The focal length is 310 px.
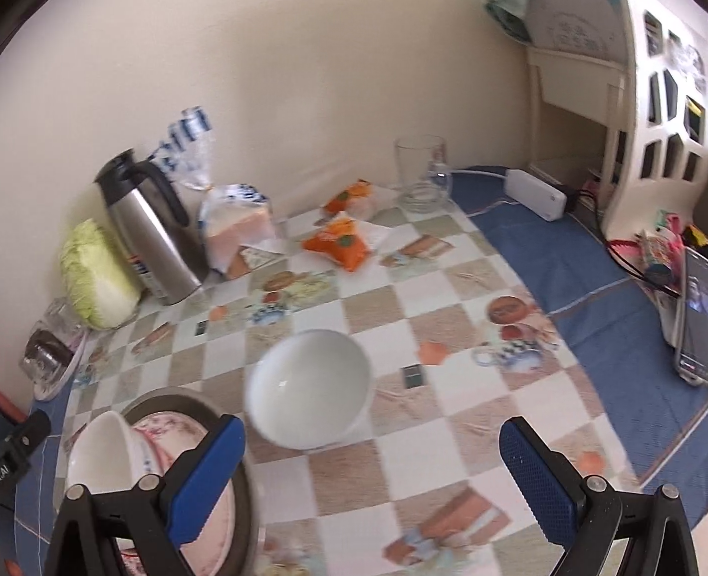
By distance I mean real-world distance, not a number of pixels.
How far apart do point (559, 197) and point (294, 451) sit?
49.7 cm

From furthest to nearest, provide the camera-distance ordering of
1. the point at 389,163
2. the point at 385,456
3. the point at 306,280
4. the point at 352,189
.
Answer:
the point at 389,163, the point at 352,189, the point at 306,280, the point at 385,456

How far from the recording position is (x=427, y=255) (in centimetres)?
40.8

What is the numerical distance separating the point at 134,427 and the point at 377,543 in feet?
0.861

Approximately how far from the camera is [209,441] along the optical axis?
8.1cm

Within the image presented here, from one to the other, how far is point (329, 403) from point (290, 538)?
0.132m

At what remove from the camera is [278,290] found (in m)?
0.423

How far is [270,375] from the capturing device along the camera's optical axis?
270 millimetres

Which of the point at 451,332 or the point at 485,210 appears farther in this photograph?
the point at 485,210

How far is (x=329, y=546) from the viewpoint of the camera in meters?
0.183

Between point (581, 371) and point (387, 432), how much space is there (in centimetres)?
20.5

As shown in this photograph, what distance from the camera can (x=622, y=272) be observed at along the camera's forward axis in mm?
309

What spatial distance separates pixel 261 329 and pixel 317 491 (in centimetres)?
21.7

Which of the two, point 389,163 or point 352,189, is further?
point 389,163

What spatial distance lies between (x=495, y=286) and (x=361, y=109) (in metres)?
0.381

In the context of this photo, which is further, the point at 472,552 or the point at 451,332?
the point at 451,332

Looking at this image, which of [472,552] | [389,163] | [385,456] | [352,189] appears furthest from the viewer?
[389,163]

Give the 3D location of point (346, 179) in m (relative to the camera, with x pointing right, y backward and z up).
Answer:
(-0.017, -0.563, 0.209)

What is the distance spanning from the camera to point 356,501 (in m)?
0.209

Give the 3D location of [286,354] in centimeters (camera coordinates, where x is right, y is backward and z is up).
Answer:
(-6.4, -28.1, -6.2)

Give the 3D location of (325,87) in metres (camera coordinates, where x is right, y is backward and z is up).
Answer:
(-0.053, -0.444, 0.348)

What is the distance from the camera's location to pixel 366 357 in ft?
0.819

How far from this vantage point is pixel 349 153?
1.746ft
